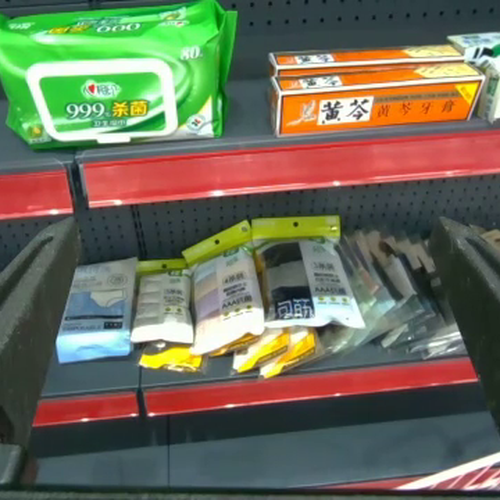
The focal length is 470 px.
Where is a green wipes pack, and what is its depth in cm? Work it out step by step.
Location: (113, 74)
Opposite edges: (1, 81), (229, 67)
Size in pixels = √((229 - 1)² + (81 - 67)²) = 228 px
Real size ≈ 18.4 cm
Depth = focal length × real size / size in pixels = 470 × 18.4 / 228 = 37.9 cm
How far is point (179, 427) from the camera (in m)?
1.053
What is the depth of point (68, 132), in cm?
40.5
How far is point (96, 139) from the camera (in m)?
0.412
